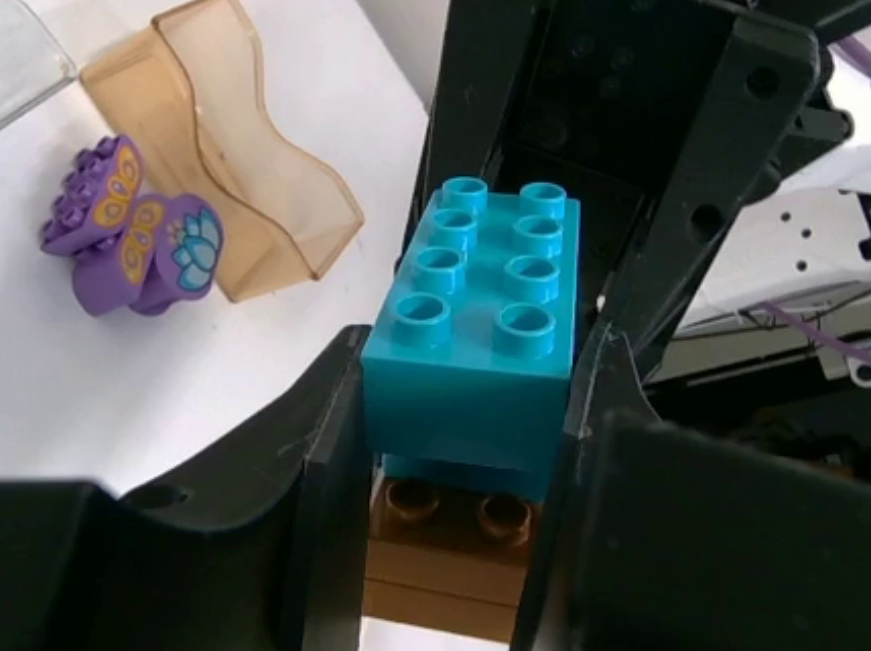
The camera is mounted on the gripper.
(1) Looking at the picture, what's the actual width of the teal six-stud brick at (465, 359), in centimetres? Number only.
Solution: 2.9
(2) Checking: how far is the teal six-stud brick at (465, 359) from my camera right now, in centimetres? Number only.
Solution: 11.7
